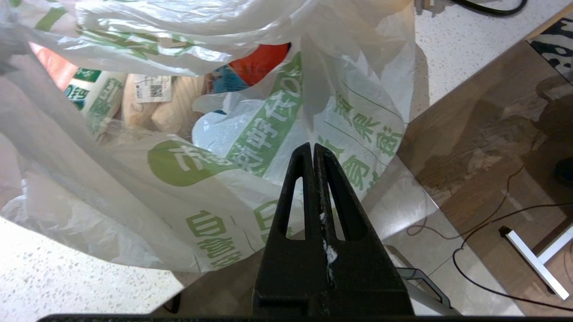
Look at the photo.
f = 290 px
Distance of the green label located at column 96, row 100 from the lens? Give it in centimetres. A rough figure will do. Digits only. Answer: 30
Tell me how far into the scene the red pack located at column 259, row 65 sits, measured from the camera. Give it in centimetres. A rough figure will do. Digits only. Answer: 26
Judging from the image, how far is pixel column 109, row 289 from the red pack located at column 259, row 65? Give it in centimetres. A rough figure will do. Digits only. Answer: 28
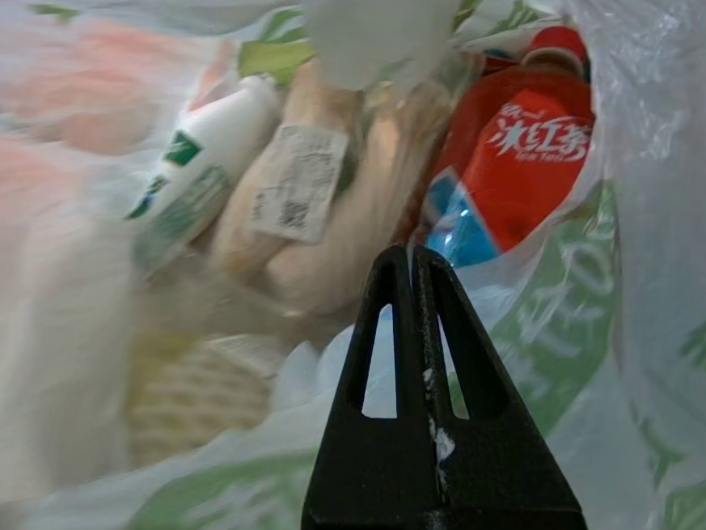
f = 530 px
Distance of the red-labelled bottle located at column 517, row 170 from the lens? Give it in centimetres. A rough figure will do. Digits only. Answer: 22
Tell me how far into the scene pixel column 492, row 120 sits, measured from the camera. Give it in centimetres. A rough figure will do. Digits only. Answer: 23
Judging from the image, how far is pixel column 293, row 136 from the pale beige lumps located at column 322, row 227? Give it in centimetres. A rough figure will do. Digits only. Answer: 5
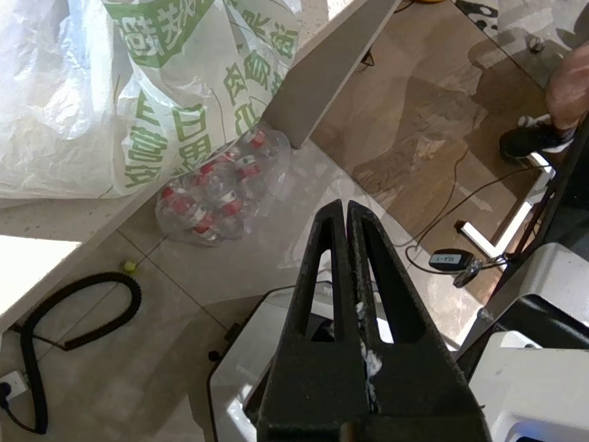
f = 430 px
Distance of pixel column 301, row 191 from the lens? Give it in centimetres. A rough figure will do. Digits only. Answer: 130
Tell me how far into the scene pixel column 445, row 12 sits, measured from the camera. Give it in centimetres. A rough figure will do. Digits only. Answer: 156
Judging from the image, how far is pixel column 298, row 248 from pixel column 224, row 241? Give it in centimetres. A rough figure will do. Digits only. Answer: 21
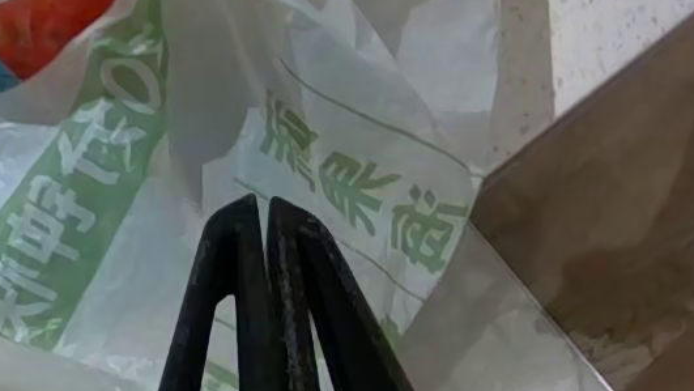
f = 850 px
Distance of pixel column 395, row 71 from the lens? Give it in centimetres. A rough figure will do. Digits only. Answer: 26
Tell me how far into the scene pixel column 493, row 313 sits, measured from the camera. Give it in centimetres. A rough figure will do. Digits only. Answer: 123
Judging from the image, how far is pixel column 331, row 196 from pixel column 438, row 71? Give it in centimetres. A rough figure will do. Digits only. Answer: 5
